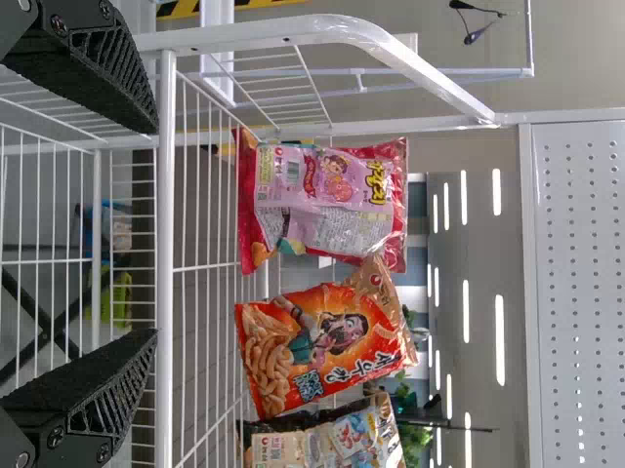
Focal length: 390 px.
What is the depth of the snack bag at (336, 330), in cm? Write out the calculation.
True span ~ 20.2 cm
Endpoints: (244, 364), (401, 307)
Span in the image = sqrt((401 - 244)**2 + (364 - 307)**2) = 167 px
Distance = focal length * true span / span in the image = 390 * 20.2 / 167 = 47.2 cm
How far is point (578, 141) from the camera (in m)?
0.474
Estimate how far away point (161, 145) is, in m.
0.301
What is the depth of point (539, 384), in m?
0.471
